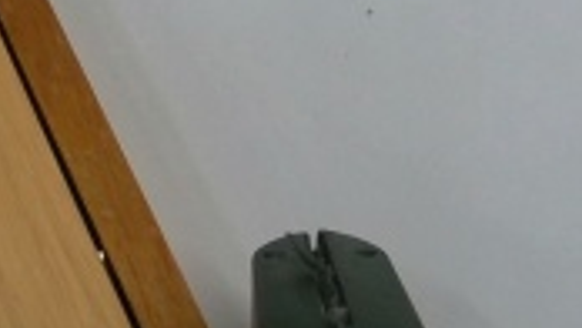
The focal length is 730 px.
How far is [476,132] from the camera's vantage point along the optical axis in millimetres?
153

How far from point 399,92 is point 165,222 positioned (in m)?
0.057

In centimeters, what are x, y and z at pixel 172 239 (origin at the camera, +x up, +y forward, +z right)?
(-1.4, 13.2, -2.2)

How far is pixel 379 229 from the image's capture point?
0.454 ft

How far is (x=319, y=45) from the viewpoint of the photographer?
6.24 inches

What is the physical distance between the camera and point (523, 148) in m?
0.153

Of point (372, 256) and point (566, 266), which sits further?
point (566, 266)

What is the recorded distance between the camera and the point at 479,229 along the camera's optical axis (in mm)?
141

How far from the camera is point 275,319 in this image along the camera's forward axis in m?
0.081

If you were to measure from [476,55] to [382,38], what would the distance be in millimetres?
21

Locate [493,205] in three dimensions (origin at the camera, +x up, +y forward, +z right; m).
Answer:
(-0.008, 0.144, 0.039)

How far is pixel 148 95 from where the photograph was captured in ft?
0.479

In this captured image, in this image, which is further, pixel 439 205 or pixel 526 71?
pixel 526 71

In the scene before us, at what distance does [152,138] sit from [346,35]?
49mm

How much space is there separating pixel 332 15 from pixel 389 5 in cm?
1.3

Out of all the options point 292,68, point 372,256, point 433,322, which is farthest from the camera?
point 292,68

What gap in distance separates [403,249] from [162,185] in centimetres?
4.7

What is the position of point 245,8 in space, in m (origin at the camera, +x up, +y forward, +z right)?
(0.033, 0.161, -0.010)

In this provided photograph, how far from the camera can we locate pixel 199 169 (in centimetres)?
13.9

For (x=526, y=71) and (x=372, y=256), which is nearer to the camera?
(x=372, y=256)

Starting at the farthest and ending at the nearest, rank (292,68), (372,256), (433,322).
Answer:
(292,68), (433,322), (372,256)

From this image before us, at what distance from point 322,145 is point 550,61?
0.187ft

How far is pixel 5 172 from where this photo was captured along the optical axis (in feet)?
0.425
